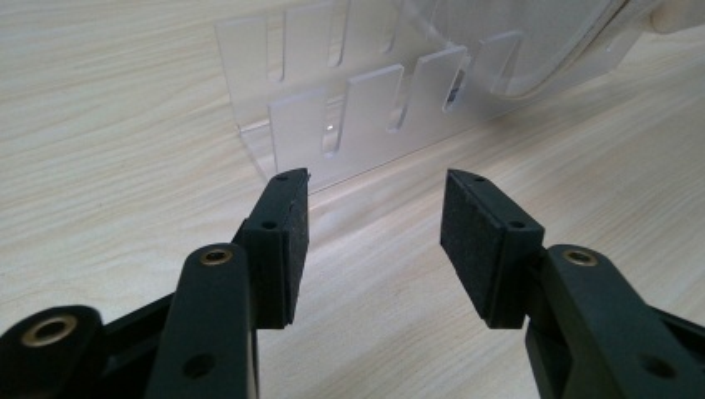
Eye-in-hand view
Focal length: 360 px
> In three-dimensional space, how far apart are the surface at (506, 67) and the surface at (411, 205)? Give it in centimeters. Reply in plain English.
The distance is about 9.4 centimetres.
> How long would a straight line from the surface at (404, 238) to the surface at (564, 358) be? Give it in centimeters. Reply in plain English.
~12.4 centimetres
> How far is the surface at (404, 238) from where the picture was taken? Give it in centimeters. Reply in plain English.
19.1 centimetres, roughly.
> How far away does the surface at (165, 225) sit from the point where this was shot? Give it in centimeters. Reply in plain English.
Maybe 18.4 centimetres.
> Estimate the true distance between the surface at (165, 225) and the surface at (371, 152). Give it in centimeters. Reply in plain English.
Looks like 11.4 centimetres.
